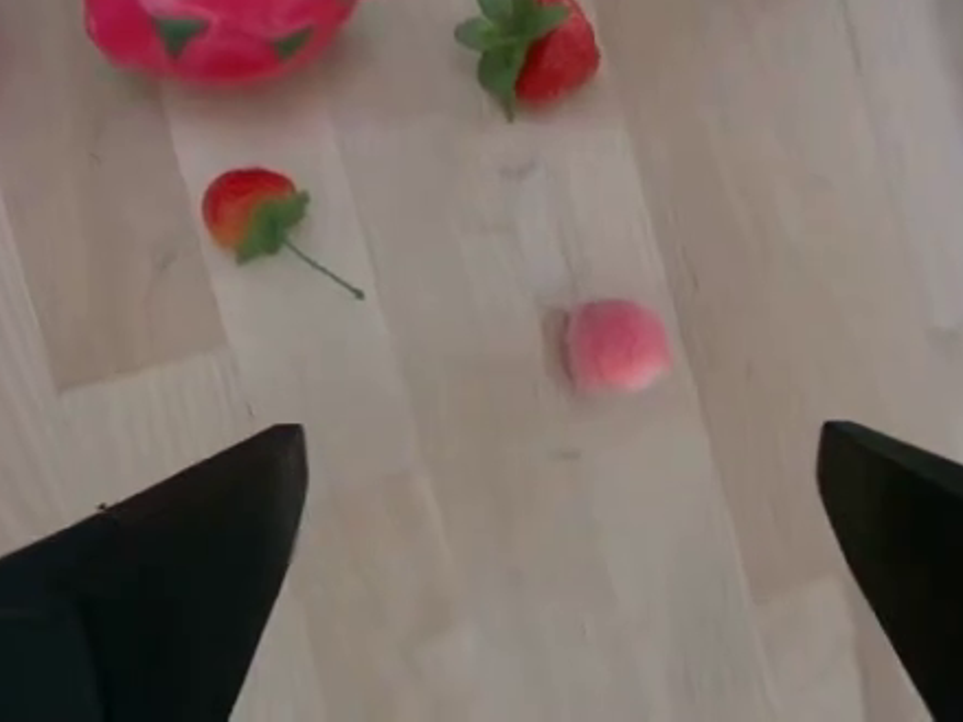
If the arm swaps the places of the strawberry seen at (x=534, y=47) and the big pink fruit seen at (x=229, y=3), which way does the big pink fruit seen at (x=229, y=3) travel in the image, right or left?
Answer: right
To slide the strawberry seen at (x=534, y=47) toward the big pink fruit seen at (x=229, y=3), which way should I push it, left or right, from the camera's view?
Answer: left
